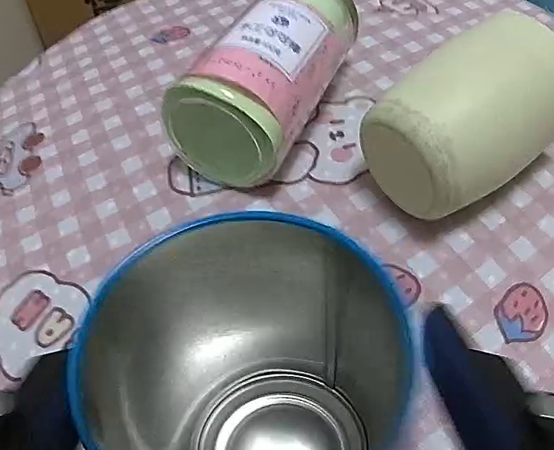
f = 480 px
[request] Along the viewing direction, how far away is the spot at (513, 38)? Answer in a sentence.
[reply] The camera sees the spot at (513, 38) at a depth of 0.207 meters.
[request] What is the depth value of the spot at (52, 384)? Answer in a sentence.
[reply] In this image, the depth of the spot at (52, 384) is roughly 0.081 meters.
[request] For this image, determine the depth of the spot at (79, 37). Answer in a sentence.
[reply] Seen from the camera, the spot at (79, 37) lies at a depth of 0.398 meters.
[request] Is the spot at (384, 51) further away from the camera than the spot at (23, 37)?
[reply] no
[request] What distance is the spot at (527, 12) from the camera at? Answer in a sentence.
[reply] By my estimate, the spot at (527, 12) is 0.369 meters from the camera.
[request] Depth of the spot at (285, 48) from the viewer? Answer in a sentence.
[reply] The spot at (285, 48) is at a depth of 0.239 meters.
[request] For the log: distance between the spot at (52, 384) and the spot at (23, 37)? Answer in a sentence.
[reply] The real-world distance between the spot at (52, 384) and the spot at (23, 37) is approximately 1.262 meters.
